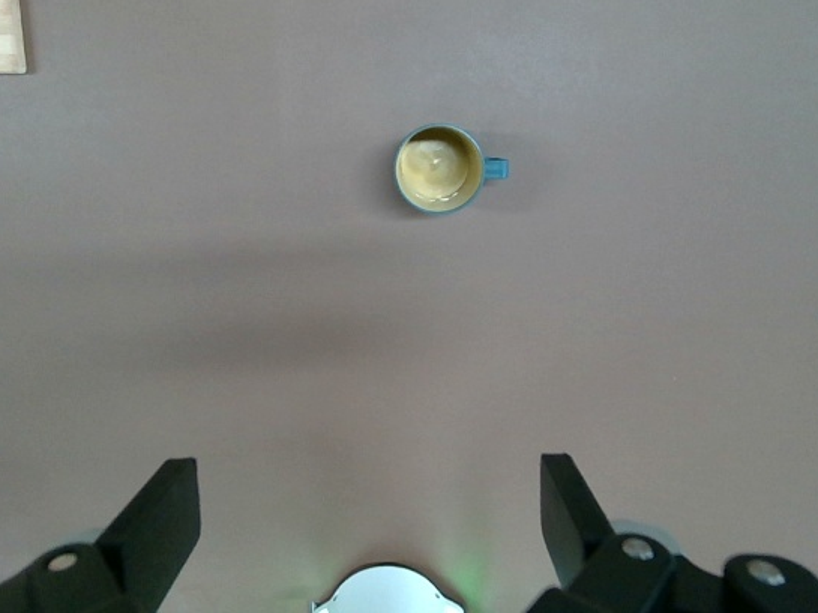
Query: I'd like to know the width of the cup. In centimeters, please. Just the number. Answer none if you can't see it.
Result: 9.4
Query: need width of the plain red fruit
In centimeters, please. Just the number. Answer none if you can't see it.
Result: none
